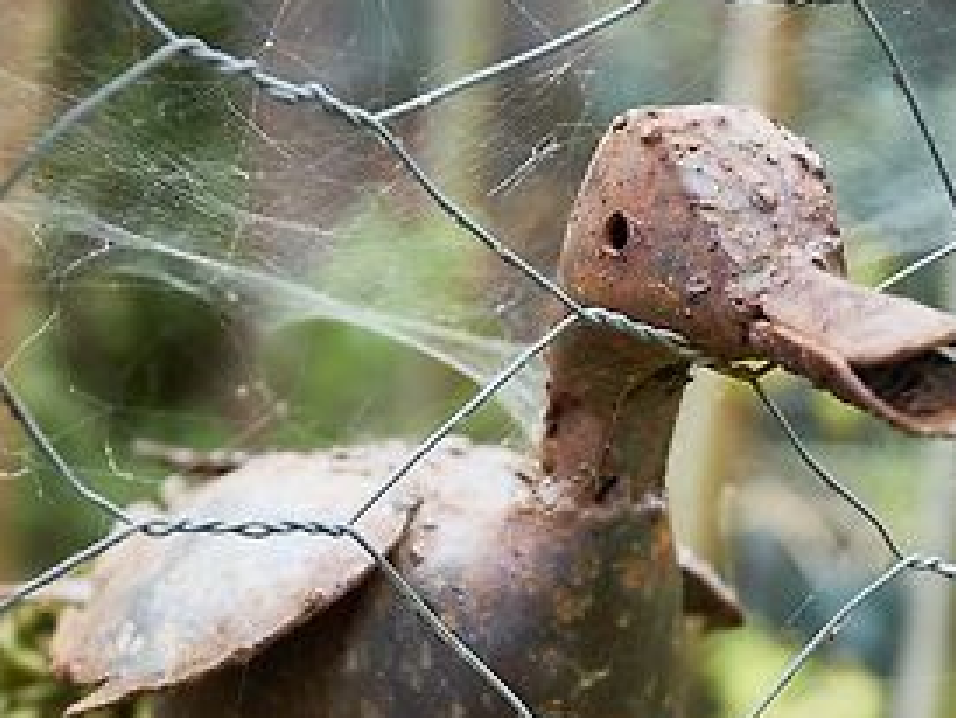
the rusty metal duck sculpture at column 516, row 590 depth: 21.1 inches
